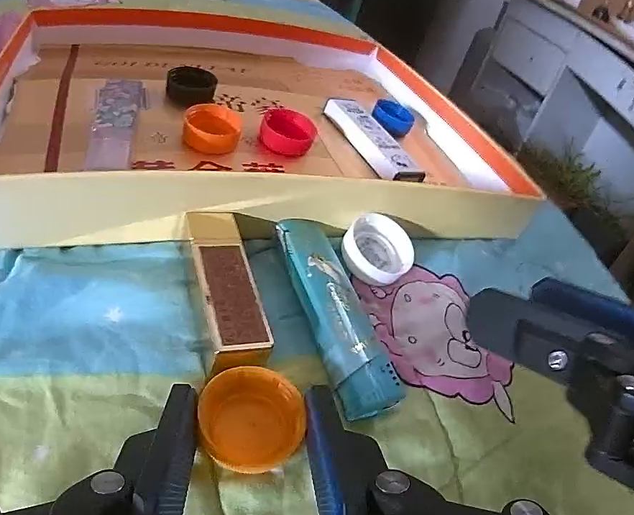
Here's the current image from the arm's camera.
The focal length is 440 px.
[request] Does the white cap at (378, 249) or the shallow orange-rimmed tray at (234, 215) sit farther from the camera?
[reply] the white cap
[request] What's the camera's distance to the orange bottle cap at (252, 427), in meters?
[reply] 0.117 m
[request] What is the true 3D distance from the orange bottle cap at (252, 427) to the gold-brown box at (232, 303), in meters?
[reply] 0.039 m
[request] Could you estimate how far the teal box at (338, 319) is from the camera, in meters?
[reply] 0.153 m
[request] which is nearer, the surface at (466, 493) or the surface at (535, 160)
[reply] the surface at (466, 493)
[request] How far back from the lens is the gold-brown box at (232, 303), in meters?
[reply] 0.136 m
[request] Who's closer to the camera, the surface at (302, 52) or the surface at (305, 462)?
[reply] the surface at (305, 462)
